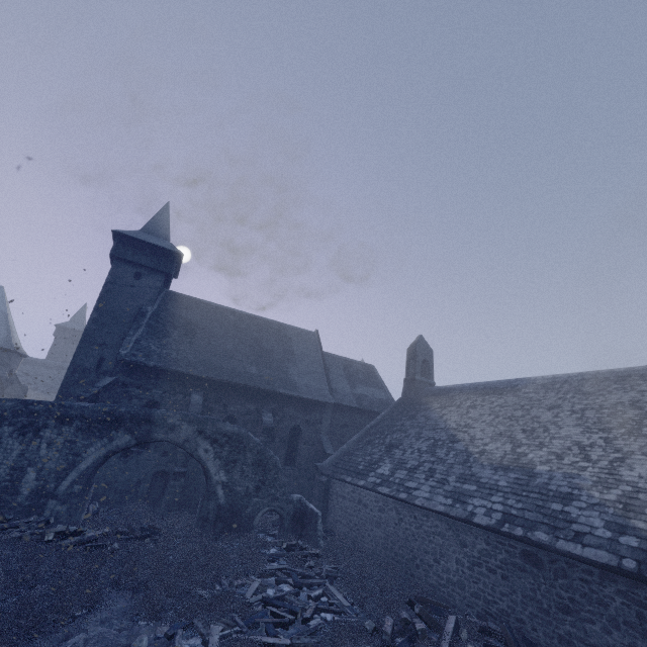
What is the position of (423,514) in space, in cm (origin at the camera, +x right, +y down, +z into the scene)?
(379, 725, 1231)

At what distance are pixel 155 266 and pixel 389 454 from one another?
747 inches

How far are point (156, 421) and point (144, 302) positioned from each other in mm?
10130

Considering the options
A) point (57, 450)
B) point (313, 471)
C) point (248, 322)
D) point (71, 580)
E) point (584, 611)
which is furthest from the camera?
point (248, 322)

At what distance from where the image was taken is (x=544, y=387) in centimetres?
1531

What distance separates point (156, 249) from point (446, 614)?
2390 centimetres

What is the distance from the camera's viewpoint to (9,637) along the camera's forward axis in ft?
19.2

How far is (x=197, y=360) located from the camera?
19.8m

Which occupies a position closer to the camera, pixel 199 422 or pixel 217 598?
pixel 217 598

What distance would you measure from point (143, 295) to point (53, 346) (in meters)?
39.8

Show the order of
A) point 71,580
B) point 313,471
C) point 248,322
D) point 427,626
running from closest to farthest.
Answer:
point 71,580, point 427,626, point 313,471, point 248,322

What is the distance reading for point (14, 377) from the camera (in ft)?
81.7

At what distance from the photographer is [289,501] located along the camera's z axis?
15.2 metres

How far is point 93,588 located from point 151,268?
713 inches

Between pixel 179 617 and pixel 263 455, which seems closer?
pixel 179 617

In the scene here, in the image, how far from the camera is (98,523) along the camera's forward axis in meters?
12.2

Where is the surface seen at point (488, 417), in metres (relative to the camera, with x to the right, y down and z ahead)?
(7.80, 4.41, 15.27)

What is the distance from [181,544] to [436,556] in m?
9.21

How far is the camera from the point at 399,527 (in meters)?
13.1

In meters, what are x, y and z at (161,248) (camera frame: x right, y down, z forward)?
(-11.10, -5.15, 22.14)

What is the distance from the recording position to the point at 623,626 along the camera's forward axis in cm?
695

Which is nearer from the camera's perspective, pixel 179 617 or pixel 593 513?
pixel 179 617

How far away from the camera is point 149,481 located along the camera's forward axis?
16797 millimetres
